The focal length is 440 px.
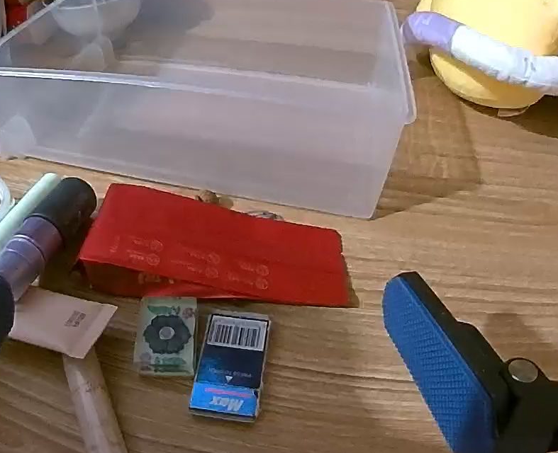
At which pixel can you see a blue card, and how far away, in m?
[230,365], 0.176 m

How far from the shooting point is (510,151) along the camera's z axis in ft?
0.975

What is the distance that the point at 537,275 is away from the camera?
0.222 m

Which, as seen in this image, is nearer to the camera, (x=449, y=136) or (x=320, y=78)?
(x=449, y=136)

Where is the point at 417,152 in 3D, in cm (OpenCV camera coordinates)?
(9.7, -4.8, 29.0)

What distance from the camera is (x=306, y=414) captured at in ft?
0.561

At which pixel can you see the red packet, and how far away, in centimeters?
[220,255], 20.3 centimeters

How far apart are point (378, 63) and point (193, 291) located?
9.09 inches

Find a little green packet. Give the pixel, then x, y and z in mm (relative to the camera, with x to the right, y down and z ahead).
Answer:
(166,335), at (-46, 47, 179)

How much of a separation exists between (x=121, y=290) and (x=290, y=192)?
103 millimetres

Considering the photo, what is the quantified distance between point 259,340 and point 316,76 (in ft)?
0.778

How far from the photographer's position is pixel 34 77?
201 millimetres

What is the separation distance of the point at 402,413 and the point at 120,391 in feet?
0.391

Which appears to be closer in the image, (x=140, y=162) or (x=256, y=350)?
(x=256, y=350)

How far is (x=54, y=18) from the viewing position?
0.880 ft

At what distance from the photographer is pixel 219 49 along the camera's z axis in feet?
1.107

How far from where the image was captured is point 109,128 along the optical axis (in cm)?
22.5

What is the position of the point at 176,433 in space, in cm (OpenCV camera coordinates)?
(-3.7, 8.6, 16.0)

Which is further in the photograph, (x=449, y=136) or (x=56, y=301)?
(x=449, y=136)

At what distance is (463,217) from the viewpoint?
251 millimetres
